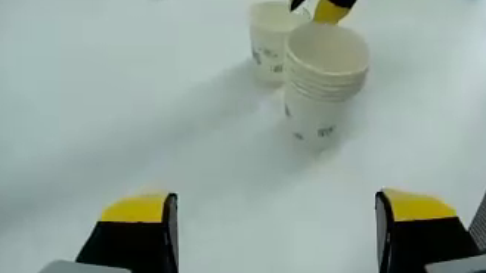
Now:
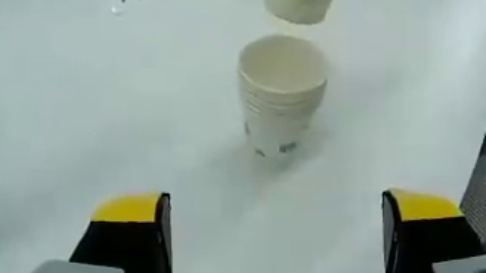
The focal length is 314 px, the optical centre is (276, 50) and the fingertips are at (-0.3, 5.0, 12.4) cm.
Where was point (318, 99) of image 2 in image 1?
[359, 85]
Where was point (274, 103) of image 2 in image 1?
[317, 87]
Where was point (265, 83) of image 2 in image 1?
[314, 64]
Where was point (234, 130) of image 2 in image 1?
[271, 115]
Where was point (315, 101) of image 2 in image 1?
[356, 86]
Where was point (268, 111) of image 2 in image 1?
[310, 94]
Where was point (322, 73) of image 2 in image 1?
[365, 58]
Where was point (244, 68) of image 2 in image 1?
[291, 50]
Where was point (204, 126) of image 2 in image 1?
[238, 112]
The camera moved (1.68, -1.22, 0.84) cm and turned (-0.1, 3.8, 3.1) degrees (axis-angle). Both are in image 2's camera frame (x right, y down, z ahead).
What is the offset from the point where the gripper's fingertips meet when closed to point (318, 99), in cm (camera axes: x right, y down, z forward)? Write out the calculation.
In image 1: (359, 85)
Lens distortion: too large to triangulate
Depth ~ 24.6 cm
Right of the camera = (x - centre x) * depth / focal length = (318 - 276) * 24.6 / 314 = 3.3 cm
Down from the camera = (y - centre y) * depth / focal length = (99 - 50) * 24.6 / 314 = 3.8 cm
Offset = (right, down, depth) - fingertips = (3.3, 3.8, 24.6) - (-0.3, 5.0, 12.4) = (3.6, -1.2, 12.2) cm
Between the fingers? no
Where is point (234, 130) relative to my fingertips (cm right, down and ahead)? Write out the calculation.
In image 1: (271, 115)
Lens distortion: too large to triangulate
Depth ~ 33.2 cm
Right of the camera ~ -4.6 cm
Down from the camera ~ 8.7 cm
Offset = (right, down, depth) - fingertips = (-4.6, 8.7, 33.2) - (-0.3, 5.0, 12.4) = (-4.3, 3.7, 20.8) cm
Between the fingers? no
